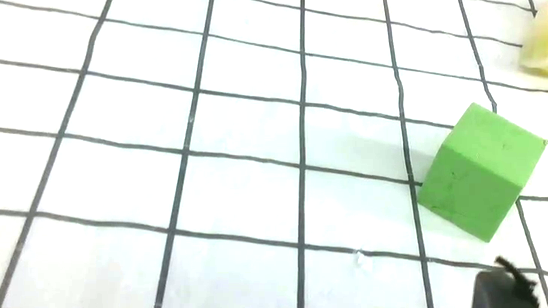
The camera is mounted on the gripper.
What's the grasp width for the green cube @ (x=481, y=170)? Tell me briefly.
Close to 3.5 centimetres.
